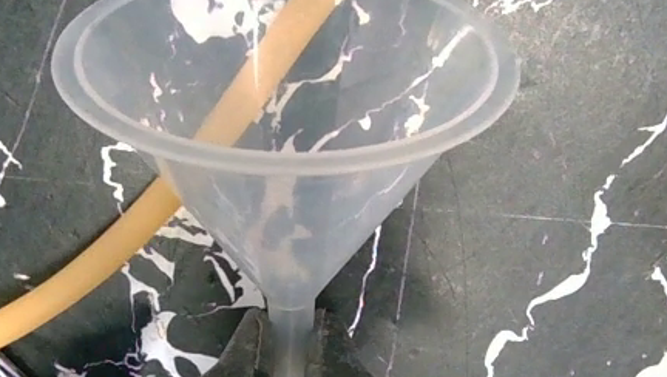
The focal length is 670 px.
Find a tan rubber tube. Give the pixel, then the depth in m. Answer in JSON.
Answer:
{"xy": [60, 294], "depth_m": 0.142}

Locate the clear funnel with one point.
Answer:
[284, 130]

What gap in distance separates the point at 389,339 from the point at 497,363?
0.026 metres

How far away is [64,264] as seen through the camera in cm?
14.5

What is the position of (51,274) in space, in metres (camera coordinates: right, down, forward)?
(-0.062, 0.019, 0.146)

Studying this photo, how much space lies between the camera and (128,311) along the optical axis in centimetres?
14.9

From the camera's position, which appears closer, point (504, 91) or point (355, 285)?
point (504, 91)

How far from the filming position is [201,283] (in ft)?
0.481

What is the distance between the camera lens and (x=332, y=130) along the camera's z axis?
13.0 centimetres

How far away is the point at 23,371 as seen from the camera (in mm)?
154

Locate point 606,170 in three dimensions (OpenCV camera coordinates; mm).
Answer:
(56, -3, 139)

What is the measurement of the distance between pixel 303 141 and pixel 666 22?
0.073m

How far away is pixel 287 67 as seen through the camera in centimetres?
12.7

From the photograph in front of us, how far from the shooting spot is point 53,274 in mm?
146

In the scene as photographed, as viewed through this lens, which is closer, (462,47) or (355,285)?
(462,47)

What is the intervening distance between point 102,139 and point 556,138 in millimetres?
92

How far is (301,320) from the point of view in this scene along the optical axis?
0.398 feet

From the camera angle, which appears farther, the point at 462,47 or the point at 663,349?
the point at 663,349
